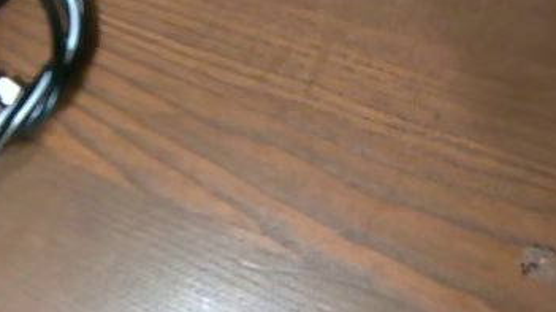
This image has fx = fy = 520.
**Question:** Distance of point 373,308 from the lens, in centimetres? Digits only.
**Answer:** 26.0

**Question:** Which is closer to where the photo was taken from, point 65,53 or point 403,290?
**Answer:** point 403,290

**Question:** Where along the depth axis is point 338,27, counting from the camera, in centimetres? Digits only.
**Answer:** 27.7

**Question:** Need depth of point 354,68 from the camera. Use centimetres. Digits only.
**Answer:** 27.4

